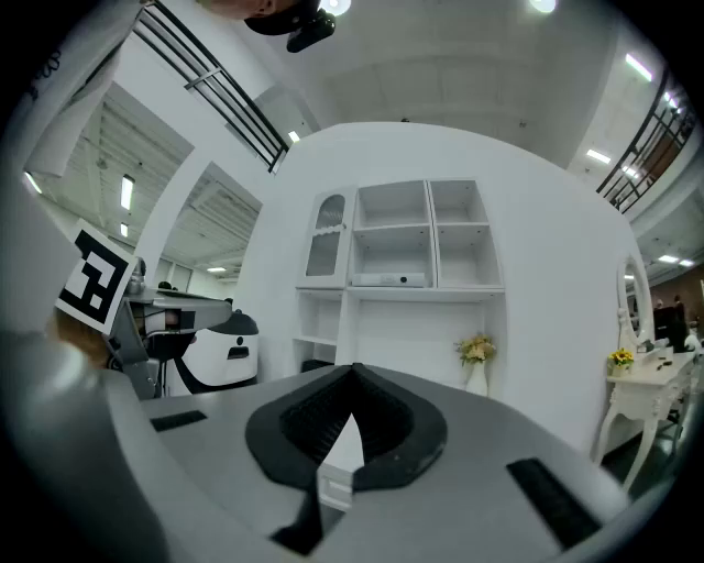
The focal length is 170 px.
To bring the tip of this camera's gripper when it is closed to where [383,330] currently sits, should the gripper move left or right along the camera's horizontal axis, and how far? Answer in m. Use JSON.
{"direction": "right", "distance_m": 0.181}

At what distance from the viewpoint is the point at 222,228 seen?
8.945 ft

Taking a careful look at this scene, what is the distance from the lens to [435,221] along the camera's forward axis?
0.728 m

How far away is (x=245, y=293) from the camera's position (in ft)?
4.641

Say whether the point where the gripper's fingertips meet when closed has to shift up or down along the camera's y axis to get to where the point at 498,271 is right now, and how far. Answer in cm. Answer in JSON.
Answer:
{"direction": "up", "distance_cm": 10.2}

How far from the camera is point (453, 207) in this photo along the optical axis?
92.9 cm

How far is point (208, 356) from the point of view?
668 millimetres

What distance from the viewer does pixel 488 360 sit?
0.592 meters

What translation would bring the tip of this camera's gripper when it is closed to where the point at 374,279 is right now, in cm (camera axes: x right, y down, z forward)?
(10.8, -6.5, 63.3)

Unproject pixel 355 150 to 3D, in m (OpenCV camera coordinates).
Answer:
(0.044, -1.445, 1.541)

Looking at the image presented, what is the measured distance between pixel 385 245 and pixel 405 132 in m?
1.523

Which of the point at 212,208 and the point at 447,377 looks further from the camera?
the point at 212,208

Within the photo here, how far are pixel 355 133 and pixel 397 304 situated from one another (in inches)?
84.38

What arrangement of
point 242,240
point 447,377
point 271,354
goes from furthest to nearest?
point 242,240, point 271,354, point 447,377

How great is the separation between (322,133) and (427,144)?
1658 millimetres

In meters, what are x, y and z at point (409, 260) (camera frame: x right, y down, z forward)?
(0.345, -0.134, 0.961)

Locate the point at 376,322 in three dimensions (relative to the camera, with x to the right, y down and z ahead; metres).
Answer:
(0.140, 0.227, 0.921)

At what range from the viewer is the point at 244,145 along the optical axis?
1.660 meters

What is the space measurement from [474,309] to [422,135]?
5.704ft

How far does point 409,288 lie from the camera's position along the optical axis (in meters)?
0.679

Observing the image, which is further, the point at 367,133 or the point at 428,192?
the point at 367,133

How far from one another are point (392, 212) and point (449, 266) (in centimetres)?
53.1

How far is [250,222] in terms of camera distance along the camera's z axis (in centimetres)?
261.1

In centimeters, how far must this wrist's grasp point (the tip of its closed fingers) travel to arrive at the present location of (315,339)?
75.8

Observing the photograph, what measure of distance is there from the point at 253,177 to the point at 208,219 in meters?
1.684

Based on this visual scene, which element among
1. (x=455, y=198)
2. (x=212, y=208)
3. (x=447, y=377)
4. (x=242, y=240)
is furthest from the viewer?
(x=242, y=240)

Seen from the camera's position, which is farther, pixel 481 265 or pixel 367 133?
pixel 367 133
